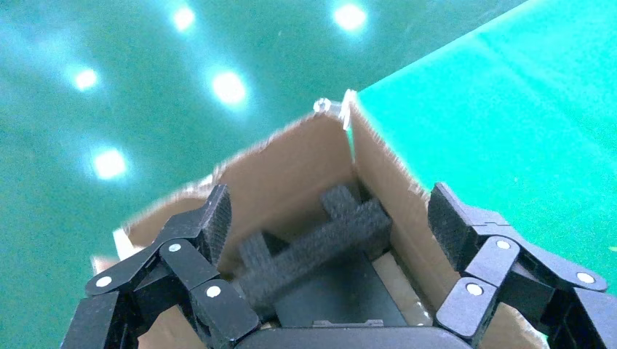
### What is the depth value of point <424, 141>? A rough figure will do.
47 cm.

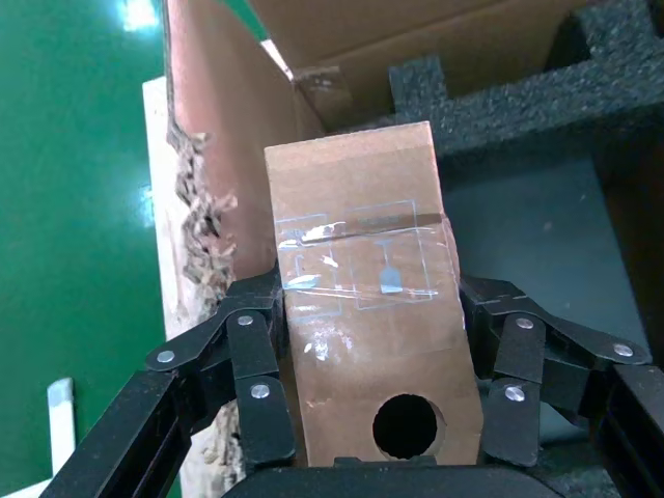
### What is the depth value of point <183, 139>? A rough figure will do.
19 cm.

